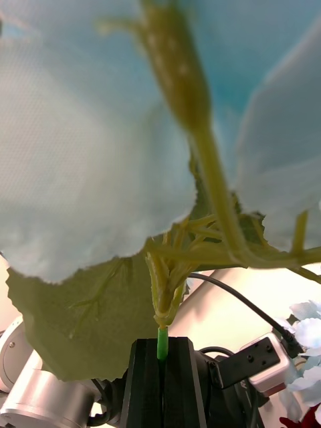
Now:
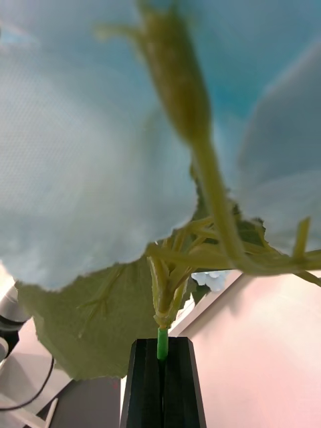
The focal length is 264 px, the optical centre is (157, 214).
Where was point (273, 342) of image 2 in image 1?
[231, 339]
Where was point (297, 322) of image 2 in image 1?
[252, 321]
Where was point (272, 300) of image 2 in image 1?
[232, 302]
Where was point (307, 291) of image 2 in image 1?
[262, 293]
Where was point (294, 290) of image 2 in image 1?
[251, 292]
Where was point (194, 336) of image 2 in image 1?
hidden
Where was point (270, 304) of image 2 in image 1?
[230, 305]
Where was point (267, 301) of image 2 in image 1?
[228, 302]
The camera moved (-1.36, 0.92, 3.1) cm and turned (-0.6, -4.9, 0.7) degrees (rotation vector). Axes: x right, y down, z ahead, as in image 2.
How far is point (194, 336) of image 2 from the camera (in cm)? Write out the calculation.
In image 1: hidden, so can't triangulate
Estimated depth: about 55.5 cm
